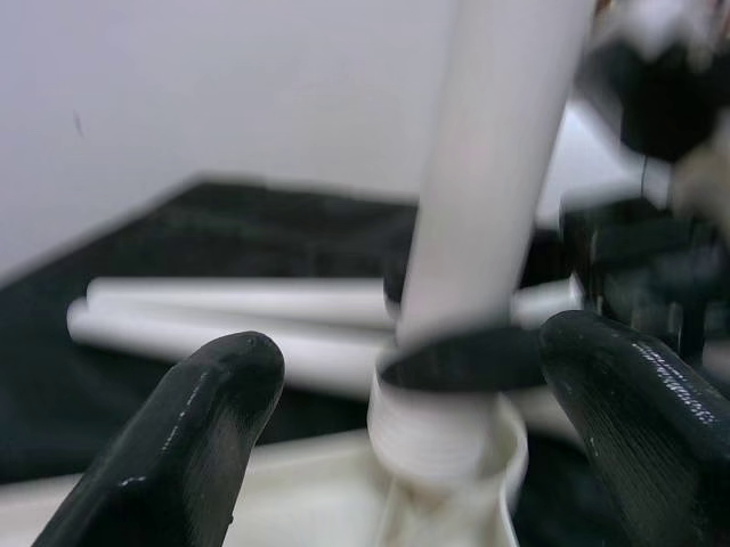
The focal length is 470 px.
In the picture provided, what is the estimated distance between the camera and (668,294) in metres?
0.136

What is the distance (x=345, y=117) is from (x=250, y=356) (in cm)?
82.5

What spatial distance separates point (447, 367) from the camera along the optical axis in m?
0.175

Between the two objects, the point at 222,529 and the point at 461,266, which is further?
the point at 461,266

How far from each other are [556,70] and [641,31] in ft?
0.076

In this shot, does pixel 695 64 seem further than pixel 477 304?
No

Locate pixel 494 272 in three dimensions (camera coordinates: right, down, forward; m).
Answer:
(0.044, 0.000, 0.166)

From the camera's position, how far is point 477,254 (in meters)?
0.163

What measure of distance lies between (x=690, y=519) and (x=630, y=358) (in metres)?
0.023

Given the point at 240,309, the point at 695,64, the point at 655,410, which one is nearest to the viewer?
the point at 655,410

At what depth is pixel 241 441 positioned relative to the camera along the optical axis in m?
0.080

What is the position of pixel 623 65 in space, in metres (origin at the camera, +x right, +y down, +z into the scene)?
(0.074, -0.061, 0.135)

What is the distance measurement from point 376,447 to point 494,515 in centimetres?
5.9

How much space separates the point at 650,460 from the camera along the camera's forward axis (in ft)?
0.221

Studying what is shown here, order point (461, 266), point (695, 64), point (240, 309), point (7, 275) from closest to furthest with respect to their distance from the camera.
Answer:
point (695, 64), point (461, 266), point (240, 309), point (7, 275)

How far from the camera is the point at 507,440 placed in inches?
8.90

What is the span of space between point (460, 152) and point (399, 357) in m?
0.084

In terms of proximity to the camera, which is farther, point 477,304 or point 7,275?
point 7,275

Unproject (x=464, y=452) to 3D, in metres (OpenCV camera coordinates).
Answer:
(0.042, 0.080, 0.207)

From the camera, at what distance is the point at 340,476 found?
0.235 metres

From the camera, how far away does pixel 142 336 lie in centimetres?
32.3

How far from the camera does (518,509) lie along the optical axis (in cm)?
23.3
